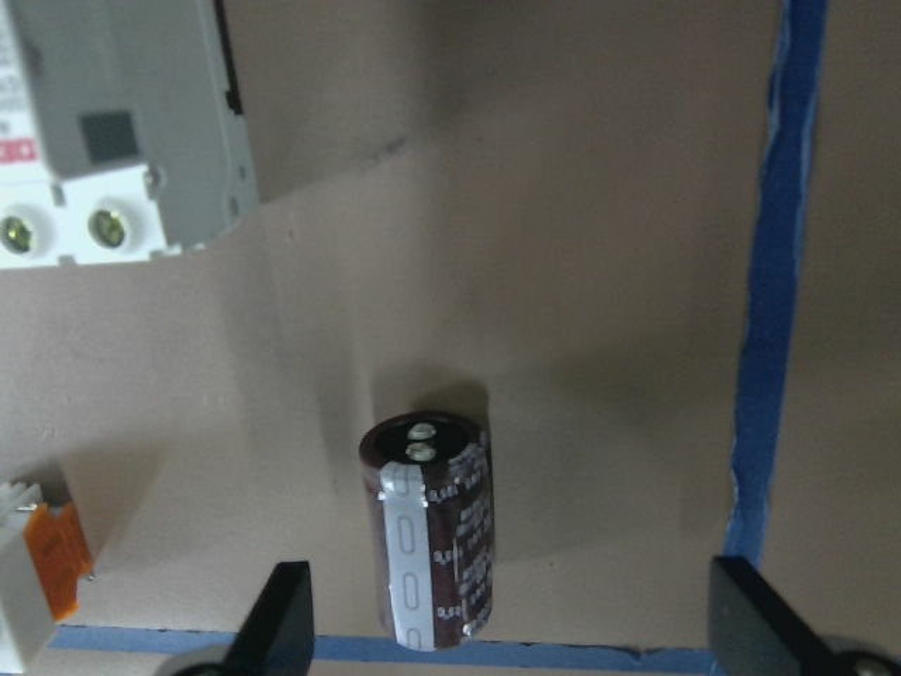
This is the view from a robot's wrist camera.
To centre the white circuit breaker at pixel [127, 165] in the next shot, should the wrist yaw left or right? Left.
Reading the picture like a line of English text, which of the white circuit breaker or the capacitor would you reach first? The white circuit breaker.
